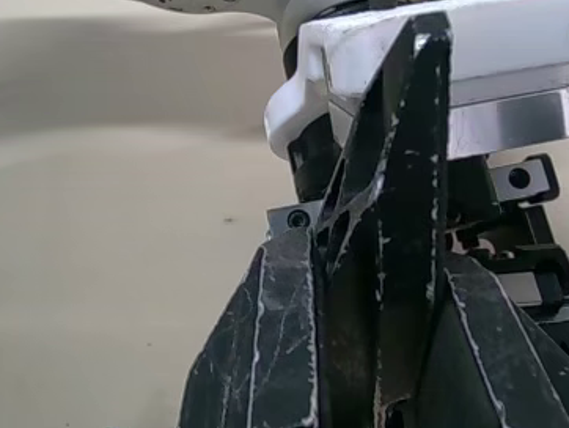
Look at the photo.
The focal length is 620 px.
Input: From the surface at [395, 159], how far is the surface at [533, 200]?
Output: I'd say 0.081 m.
Input: How far do you reckon the surface at [77, 310] is from the surface at [74, 334]?
Output: It comes to 0.008 m.
Input: Guess how far the surface at [77, 310] is from the lens.
Output: The camera is 0.201 m from the surface at [77, 310].
Input: Camera-wise, the surface at [46, 92] or the surface at [395, 159], which is closer?
Output: The surface at [395, 159] is nearer.
